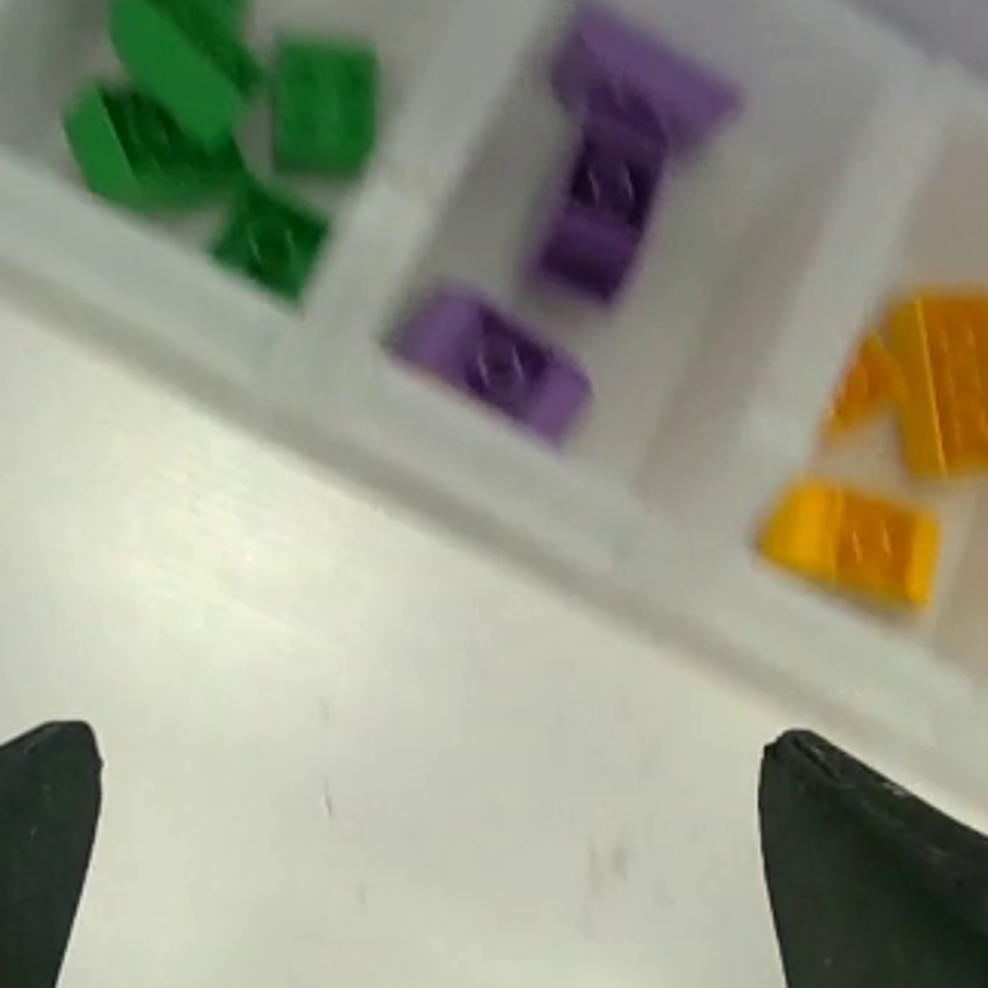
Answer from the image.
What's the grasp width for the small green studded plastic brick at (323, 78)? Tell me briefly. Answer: Around 0.033 m across.
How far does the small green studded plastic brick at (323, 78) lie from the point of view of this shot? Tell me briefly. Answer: 0.385 m, roughly.
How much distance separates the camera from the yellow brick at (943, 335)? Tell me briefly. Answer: Somewhere near 0.415 m.
